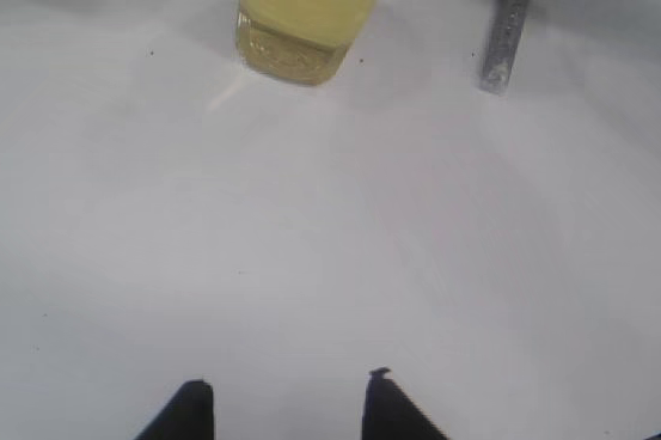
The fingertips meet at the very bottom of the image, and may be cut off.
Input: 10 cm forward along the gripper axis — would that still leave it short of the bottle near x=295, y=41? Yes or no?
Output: Yes
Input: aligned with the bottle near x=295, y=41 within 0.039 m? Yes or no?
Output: No
